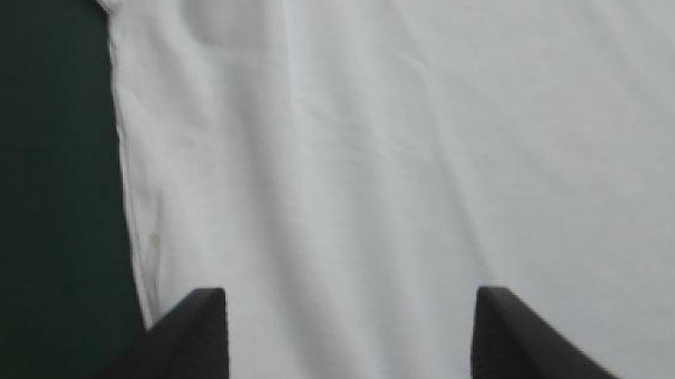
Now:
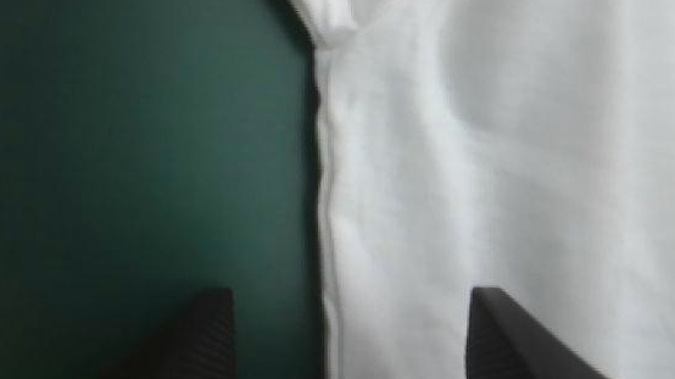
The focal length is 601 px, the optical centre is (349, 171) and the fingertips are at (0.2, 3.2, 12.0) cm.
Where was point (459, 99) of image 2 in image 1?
[193, 30]
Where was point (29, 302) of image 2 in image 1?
out of view
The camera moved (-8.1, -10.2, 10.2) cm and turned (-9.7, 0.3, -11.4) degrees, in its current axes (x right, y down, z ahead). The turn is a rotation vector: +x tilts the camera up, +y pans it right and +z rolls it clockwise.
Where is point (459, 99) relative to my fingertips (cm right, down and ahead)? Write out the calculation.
Match in image 1: (193, 30)
Lens distortion: small
Corrected for the turn = (193, 30) rotated by (9.7, -0.3, 11.4) degrees = (223, -114)
Shift in x = 223 − 459 = -236 px
Pixels from centre = 223 − 349 = -126 px
Depth = (focal length × move right − pixels from centre × move ahead) / shift = (601 × (-8.1) − (-126) × 10.2) / (-236) = (-4868.1 − (-1285.2)) / (-236) = -3582.9 / (-236) = 15.2 cm
Right of the camera = (x − centre x) × depth / focal length = (459 − 349) × 15.2 / 601 = 2.8 cm
Down from the camera = (y − centre y) × depth / focal length = (99 − 171) × 15.2 / 601 = -1.8 cm
Offset = (right, down, depth) − fingertips = (2.8, -1.8, 15.2) − (0.2, 3.2, 12.0) = (2.6, -5.0, 3.2) cm
Would closing now pinch that exact spot? no
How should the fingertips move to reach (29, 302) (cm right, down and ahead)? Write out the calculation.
Match in image 1: out of view, so can't triangulate
Depth ≈ 11.8 cm
Right of the camera = (x − centre x) × depth / focal length = (29 − 349) × 11.8 / 601 = -6.3 cm
Down from the camera = (y − centre y) × depth / focal length = (302 − 171) × 11.8 / 601 = 2.6 cm
Offset = (right, down, depth) − fingertips = (-6.3, 2.6, 11.8) − (0.2, 3.2, 12.0) = (-6.5, -0.6, -0.2) cm
Would closing now pinch that exact spot? no
